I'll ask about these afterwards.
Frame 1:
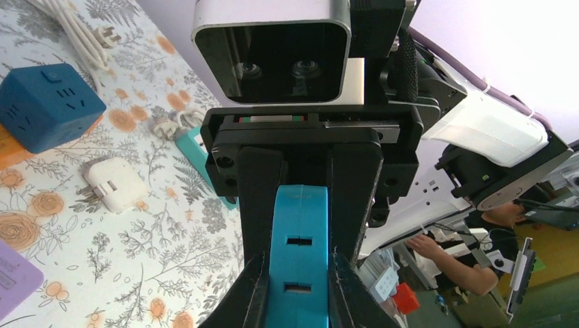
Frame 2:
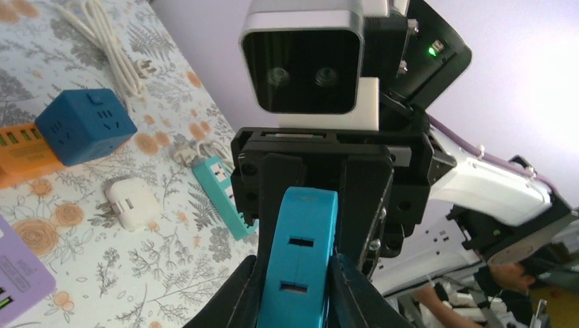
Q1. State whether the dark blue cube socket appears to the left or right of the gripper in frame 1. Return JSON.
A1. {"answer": "left"}

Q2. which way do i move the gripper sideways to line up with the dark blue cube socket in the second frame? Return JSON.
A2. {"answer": "left"}

